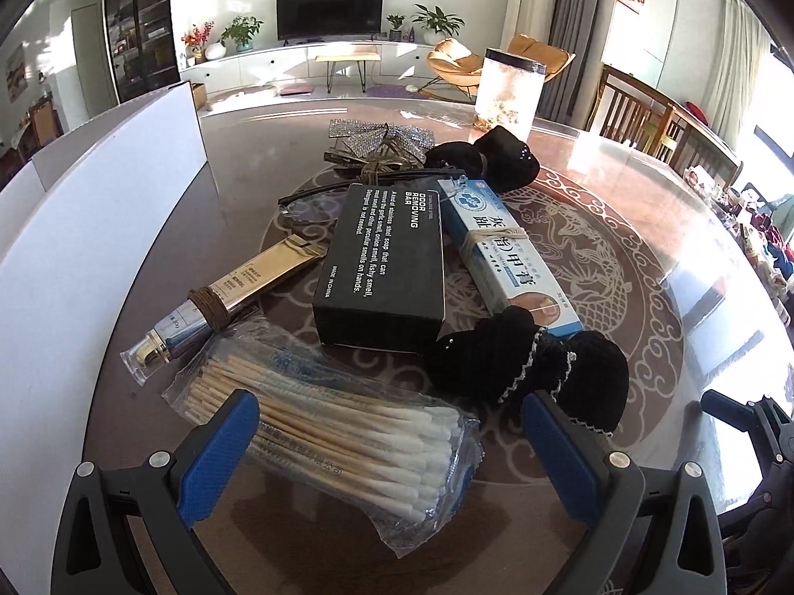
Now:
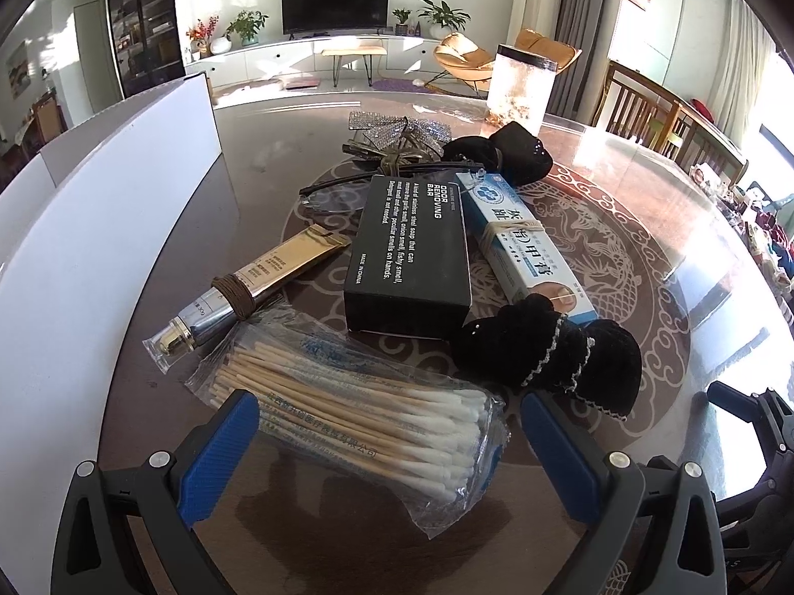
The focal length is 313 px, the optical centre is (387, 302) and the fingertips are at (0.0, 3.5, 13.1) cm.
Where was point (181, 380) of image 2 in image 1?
[159, 392]
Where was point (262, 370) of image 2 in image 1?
[233, 384]
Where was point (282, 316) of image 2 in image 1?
[255, 329]
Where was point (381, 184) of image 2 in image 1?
[358, 193]
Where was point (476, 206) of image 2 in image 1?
[457, 213]
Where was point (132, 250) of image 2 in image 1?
[117, 260]
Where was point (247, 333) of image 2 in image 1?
[221, 346]
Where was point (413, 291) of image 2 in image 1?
[383, 305]
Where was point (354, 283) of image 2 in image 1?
[323, 297]
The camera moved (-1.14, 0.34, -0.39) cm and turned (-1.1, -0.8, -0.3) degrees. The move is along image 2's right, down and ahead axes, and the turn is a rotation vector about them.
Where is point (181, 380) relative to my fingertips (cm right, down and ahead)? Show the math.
Match in image 1: (159, 392)
Lens distortion: too large to triangulate
Estimated depth ≈ 14.0 cm
Right of the camera ≈ -11.3 cm
Down from the camera ≈ 4.3 cm
From the fingertips = (right, down, depth) - fingertips = (-11.3, 4.3, 14.0) - (0.0, 3.5, 13.1) = (-11.3, 0.8, 0.9) cm
Between the fingers? no
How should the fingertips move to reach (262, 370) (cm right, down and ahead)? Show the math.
Match in image 1: (233, 384)
Lens distortion: too large to triangulate
Estimated depth ≈ 13.7 cm
Right of the camera ≈ -5.9 cm
Down from the camera ≈ 3.2 cm
From the fingertips = (right, down, depth) - fingertips = (-5.9, 3.2, 13.7) - (0.0, 3.5, 13.1) = (-5.9, -0.3, 0.6) cm
Between the fingers? no
